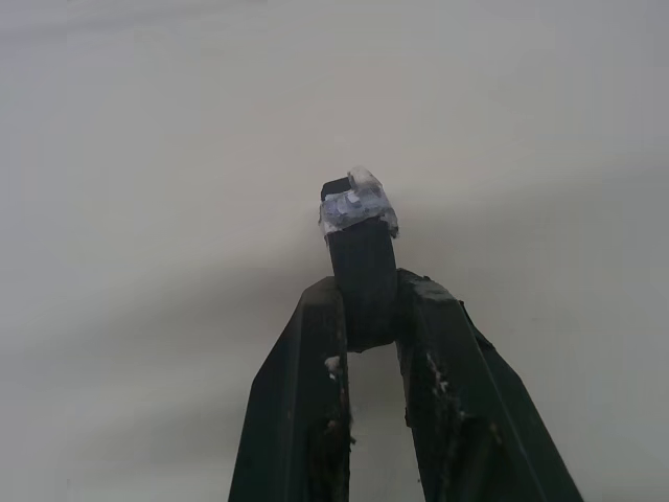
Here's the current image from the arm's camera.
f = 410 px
**How far from the camera would you say point (211, 272) is? Roughly is fine. Write numbers in words.**
Five inches

**Depth reading at point (489, 354)? Roughly is fine. Write numbers in words.**
Three inches

**is the camera less than 1.3 inches away from point (430, 374)**
Nope

